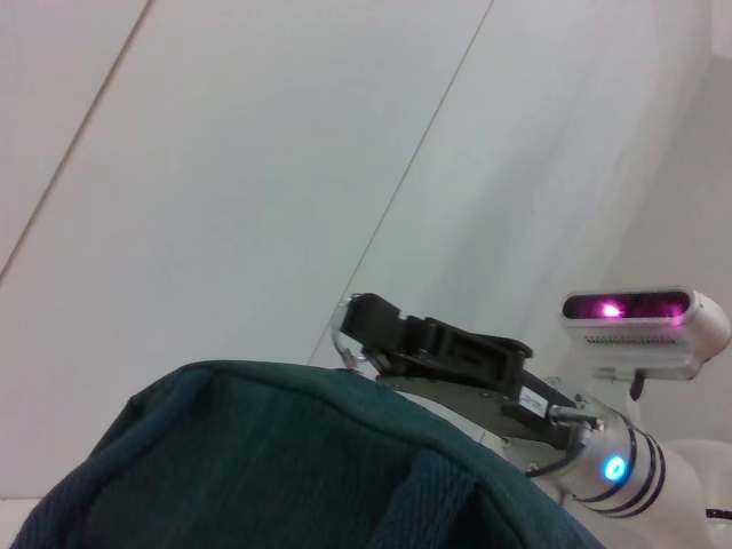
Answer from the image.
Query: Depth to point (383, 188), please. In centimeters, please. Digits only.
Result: 74.3
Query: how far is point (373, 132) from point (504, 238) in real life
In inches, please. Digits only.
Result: 18.3
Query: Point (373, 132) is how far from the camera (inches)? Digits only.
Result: 27.1
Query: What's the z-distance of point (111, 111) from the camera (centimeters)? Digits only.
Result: 44.7
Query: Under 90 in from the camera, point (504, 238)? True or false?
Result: True.
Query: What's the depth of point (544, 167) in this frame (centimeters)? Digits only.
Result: 111.5
